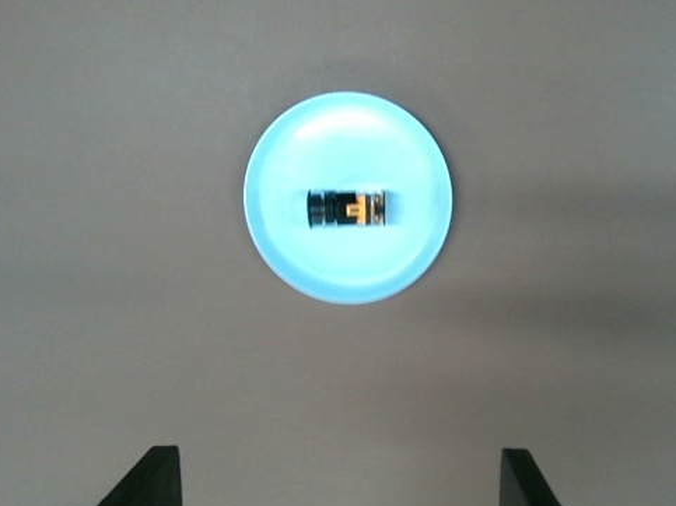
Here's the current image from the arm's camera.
The distance between the lens and the point at 563,126 is 45.5 centimetres.
The z-distance from the camera to the point at 378,355 is 52.5 centimetres.
A string stretched from the point at 111,323 to the point at 265,432 would measure 19.2 centimetres.
The point at 510,27 lies at roughly 44.6 centimetres from the camera.
Along the camera's viewing axis, the point at 265,432 is 56.3 centimetres out.
distance from the point at 575,253 to the point at 563,126 is roughly 11.3 centimetres
As the crow flies, the point at 378,355 to the point at 9,270 is 38.3 centimetres.
Seen from the camera, the point at 9,270 lies at a depth of 56.8 centimetres.
